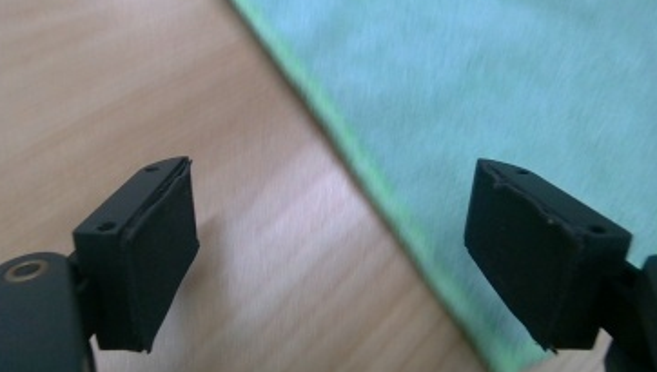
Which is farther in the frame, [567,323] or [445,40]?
[445,40]

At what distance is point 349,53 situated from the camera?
0.14 metres

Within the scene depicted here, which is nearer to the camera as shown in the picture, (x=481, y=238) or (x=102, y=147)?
(x=481, y=238)

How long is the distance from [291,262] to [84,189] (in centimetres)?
6.6

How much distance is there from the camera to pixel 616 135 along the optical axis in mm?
140

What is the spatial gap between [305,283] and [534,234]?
0.06 metres

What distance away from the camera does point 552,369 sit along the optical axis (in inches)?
4.21

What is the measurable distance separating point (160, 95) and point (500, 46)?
4.92 inches

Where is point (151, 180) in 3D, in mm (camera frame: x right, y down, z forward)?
(-38, -1, 83)

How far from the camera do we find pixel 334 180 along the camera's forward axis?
0.12 metres

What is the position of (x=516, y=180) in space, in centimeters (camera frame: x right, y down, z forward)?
(4.0, -0.1, 8.6)

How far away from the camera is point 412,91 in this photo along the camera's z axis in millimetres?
139

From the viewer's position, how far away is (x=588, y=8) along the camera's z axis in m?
0.16

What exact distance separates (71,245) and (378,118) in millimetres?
101

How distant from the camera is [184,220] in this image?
0.293ft

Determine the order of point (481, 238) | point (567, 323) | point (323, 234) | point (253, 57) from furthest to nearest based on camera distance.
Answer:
point (253, 57) → point (323, 234) → point (481, 238) → point (567, 323)

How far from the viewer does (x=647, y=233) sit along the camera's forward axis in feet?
0.40

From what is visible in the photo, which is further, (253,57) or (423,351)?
(253,57)

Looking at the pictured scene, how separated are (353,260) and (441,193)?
36 millimetres

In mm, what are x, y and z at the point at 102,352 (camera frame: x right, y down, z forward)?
(-58, 43, 98)

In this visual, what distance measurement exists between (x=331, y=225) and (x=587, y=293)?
65 millimetres

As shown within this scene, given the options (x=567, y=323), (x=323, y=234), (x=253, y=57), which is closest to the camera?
(x=567, y=323)

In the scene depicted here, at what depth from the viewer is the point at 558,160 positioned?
0.13 m
